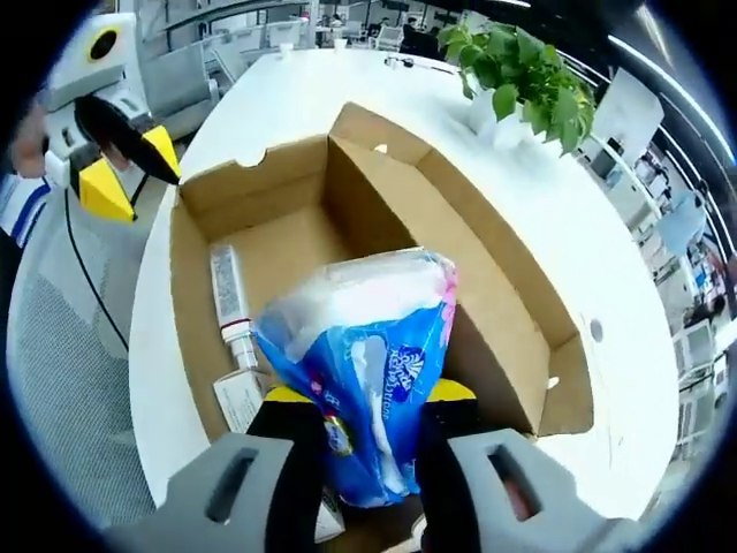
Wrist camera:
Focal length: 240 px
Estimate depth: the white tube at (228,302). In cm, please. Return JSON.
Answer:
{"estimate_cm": 17.0}
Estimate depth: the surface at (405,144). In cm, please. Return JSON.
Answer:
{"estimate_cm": 26.7}
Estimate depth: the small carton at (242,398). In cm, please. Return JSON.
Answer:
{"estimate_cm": 11.0}
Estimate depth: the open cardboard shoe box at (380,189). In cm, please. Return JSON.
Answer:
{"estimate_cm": 17.5}
